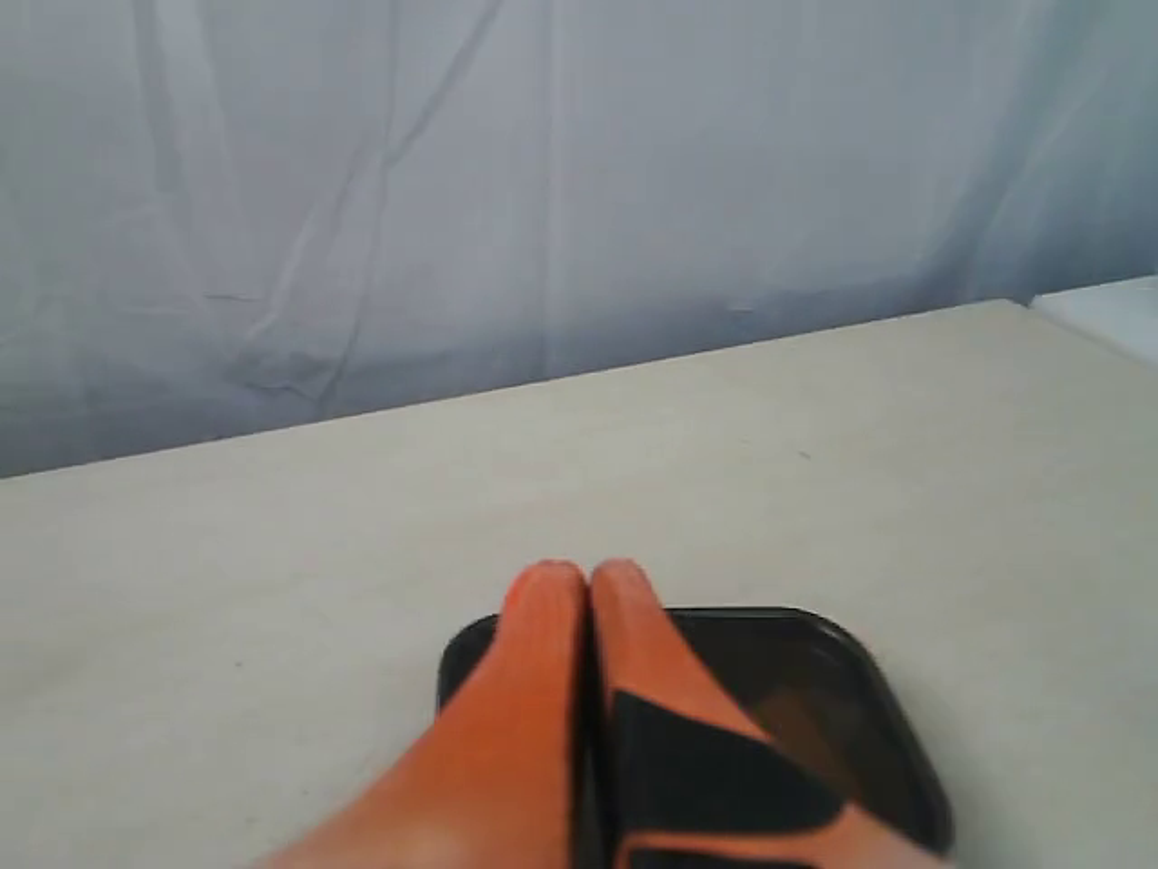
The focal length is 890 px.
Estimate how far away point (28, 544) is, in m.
0.58
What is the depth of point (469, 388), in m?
0.84
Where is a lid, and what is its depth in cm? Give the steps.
Location: (849, 697)
Edges: (740, 608), (950, 838)
Apparent size = √((950 - 740)² + (838 - 608)²) = 311 px
Physical size ≈ 15.1 cm
Depth = focal length · physical size / apparent size = 890 · 15.1 / 311 = 43.2 cm
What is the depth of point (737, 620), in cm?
49.9
